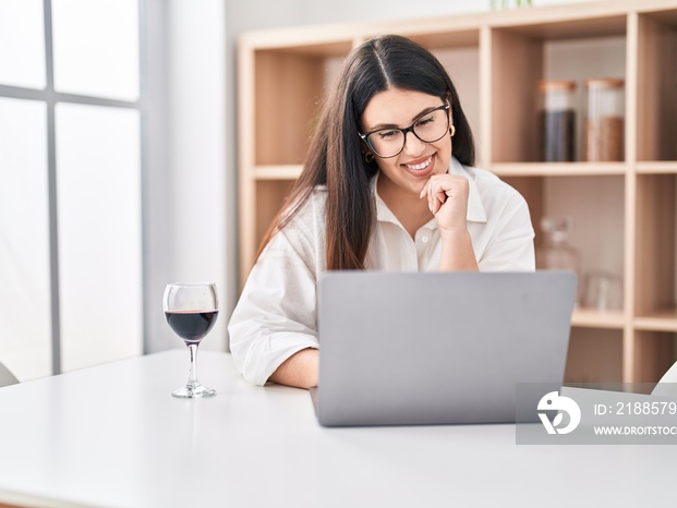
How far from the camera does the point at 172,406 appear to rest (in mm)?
1367

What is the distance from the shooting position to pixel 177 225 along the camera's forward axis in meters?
3.44

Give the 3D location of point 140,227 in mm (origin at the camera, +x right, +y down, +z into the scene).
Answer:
(-778, -105, 3395)

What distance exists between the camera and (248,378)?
60.5 inches

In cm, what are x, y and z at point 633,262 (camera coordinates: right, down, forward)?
(92, 3, 268)

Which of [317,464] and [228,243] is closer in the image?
[317,464]

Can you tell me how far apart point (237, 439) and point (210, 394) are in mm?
288

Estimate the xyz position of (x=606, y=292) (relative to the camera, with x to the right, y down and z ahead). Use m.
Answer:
(0.91, 0.13, 2.92)

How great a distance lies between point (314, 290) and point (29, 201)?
58.2 inches

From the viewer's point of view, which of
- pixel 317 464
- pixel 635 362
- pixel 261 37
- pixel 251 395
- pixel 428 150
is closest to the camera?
pixel 317 464

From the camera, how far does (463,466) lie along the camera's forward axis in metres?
1.05

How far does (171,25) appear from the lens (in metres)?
3.40

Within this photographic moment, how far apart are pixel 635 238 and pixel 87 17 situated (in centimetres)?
202

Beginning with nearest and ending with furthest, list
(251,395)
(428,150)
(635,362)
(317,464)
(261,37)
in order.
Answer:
(317,464)
(251,395)
(428,150)
(635,362)
(261,37)

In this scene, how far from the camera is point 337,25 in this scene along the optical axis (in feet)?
10.3

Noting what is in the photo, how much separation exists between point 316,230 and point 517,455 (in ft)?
2.88

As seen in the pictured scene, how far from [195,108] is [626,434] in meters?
2.52

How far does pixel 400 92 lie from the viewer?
1803mm

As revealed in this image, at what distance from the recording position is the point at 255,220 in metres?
3.37

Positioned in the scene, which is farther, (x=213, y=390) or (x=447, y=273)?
(x=213, y=390)

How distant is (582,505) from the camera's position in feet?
3.00

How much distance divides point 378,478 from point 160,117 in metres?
2.66

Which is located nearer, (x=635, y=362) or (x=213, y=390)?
(x=213, y=390)
